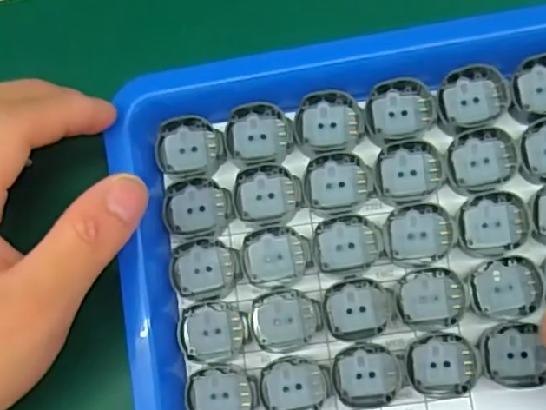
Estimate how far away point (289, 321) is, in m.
0.252
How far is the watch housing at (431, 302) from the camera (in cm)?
24.8
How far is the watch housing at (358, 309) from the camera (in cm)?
25.0
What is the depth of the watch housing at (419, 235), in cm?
25.1
